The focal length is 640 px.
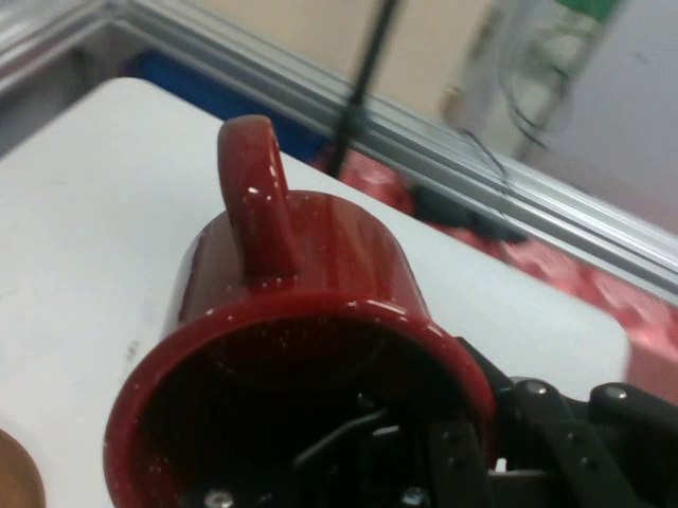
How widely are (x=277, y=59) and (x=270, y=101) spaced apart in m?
0.057

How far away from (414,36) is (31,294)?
0.563m

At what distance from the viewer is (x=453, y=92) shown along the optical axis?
3.201 feet

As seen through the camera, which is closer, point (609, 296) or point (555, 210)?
point (555, 210)

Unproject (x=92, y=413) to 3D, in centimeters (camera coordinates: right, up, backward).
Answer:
(-17.8, -11.6, -46.7)

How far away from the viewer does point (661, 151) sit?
139.0 centimetres

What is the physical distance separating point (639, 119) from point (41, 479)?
1330 millimetres

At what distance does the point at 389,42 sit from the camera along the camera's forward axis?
848 mm

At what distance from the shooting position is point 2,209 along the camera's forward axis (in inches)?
22.04

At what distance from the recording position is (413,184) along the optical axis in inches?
37.68

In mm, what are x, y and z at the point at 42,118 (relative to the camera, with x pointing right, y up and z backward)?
(-449, 205, -979)

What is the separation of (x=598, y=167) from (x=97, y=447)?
1.312 meters

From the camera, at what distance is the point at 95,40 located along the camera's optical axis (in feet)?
3.040

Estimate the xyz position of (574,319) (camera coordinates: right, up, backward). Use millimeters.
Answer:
(230, -65, -632)

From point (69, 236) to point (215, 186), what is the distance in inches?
5.68

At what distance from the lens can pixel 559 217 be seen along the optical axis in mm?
833

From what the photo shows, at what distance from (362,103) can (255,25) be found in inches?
11.87

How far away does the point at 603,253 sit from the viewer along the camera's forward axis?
0.826 metres

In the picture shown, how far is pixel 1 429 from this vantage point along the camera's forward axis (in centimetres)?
44.3

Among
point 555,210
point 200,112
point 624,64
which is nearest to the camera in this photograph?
point 200,112

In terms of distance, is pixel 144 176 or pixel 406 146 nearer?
pixel 144 176

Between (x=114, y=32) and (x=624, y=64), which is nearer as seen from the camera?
(x=114, y=32)

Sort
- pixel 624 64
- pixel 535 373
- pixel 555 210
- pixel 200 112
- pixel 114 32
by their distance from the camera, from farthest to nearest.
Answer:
pixel 624 64 → pixel 114 32 → pixel 555 210 → pixel 200 112 → pixel 535 373
